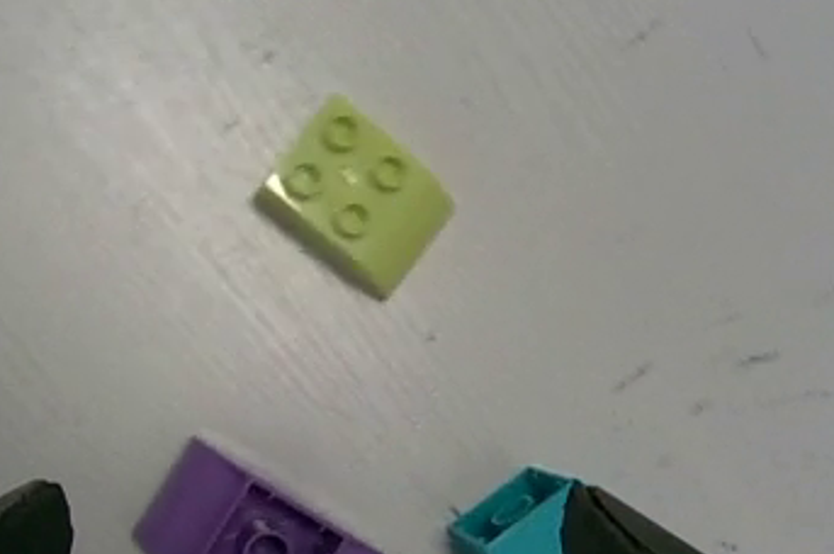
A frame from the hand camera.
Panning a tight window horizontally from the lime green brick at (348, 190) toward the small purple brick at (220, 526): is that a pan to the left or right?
left
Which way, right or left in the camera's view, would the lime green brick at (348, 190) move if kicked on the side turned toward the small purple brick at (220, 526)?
right
